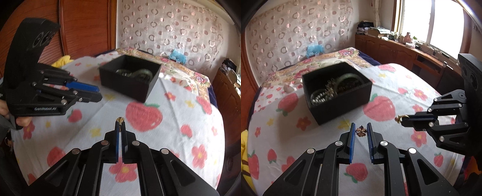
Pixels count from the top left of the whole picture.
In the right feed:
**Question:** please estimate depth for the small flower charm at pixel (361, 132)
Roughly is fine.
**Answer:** roughly 5 inches

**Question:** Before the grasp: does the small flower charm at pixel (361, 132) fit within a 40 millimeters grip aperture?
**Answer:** yes

